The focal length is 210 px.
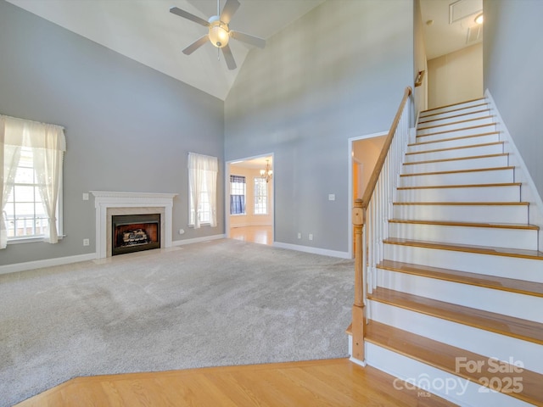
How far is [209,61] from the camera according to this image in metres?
5.41

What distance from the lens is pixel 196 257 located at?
4141 mm

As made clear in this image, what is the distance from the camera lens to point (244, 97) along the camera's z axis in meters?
5.86

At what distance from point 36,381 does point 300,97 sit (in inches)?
209

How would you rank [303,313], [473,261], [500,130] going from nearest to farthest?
1. [473,261]
2. [303,313]
3. [500,130]

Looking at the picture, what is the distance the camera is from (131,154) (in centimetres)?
457

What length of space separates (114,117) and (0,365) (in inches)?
169

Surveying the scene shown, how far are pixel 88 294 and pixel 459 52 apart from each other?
9.76 m

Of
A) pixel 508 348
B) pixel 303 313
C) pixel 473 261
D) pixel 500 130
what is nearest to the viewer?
pixel 508 348

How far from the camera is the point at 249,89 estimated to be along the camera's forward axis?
5738mm

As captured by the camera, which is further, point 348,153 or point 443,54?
point 443,54

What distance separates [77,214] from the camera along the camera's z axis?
3.88 meters

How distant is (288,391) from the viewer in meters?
1.24

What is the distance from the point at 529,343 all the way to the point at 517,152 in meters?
1.95

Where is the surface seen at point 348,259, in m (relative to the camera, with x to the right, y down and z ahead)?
(1.44, 1.04, 3.96)

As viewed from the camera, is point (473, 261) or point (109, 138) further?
point (109, 138)

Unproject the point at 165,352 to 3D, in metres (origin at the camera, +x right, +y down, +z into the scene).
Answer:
(-0.79, 1.10, 1.56)

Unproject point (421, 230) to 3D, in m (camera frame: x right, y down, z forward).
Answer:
(1.42, 0.25, 2.00)

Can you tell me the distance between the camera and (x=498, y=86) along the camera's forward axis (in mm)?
2820

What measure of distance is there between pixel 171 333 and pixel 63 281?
2.31 m

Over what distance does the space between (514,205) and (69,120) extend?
20.4 feet

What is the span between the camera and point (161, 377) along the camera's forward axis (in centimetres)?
134

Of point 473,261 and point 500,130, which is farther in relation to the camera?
point 500,130
